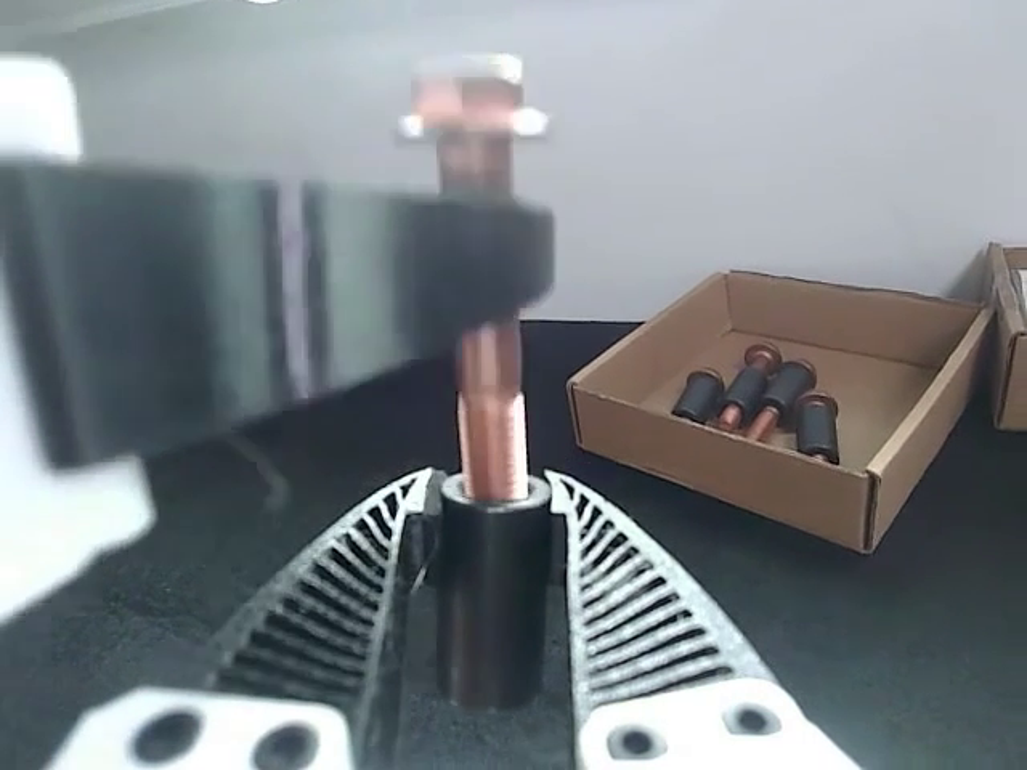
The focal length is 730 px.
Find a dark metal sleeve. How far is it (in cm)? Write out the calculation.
Location: (493, 544)
Endpoints: (485, 708), (497, 503)
Size in pixels = √((497 − 485)² + (708 − 503)²) = 205 px
True size ≈ 3.6 cm
Distance = focal length × true size / size in pixels = 730 × 3.6 / 205 = 12.8 cm
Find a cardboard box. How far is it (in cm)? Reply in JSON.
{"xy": [893, 353], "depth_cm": 40.7}
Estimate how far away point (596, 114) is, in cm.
45.5
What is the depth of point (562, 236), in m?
0.502
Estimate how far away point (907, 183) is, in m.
0.408
